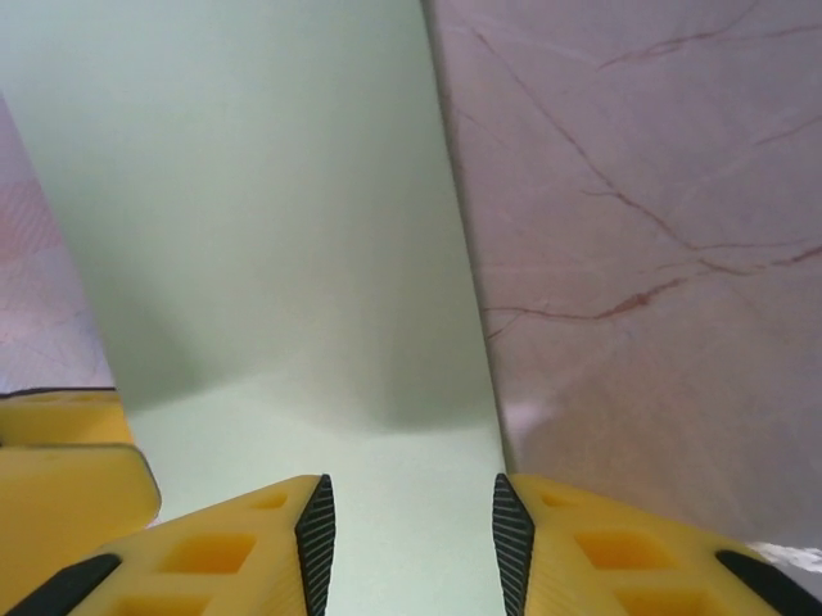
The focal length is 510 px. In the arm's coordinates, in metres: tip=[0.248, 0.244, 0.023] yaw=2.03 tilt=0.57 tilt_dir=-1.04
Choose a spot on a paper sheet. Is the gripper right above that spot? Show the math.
Paper sheet: pixel (240, 161)
Going straight down, the gripper lands at: (446, 457)
Gap right in the picture: about -0.046 m
Gap up in the picture: about 0.055 m
Picture right, in the arm's axes = (cos(yaw), sin(yaw)) = (cos(2.03), sin(2.03)) = (-0.443, 0.896)
Picture up, in the arm's axes = (-sin(yaw), cos(yaw)) = (-0.896, -0.443)
Move = gap right * picture right + gap up * picture up = -0.046 * (-0.443, 0.896) + 0.055 * (-0.896, -0.443) = (-0.029, -0.066) m
Goal = tip + move = (0.248, 0.244) + (-0.029, -0.066) = (0.219, 0.178) m
Length of the move = sqrt((-0.029)^2 + (-0.066)^2) = 0.072 m
Lined up (within 0.02 m)? 0.072 >= 0.02, so no
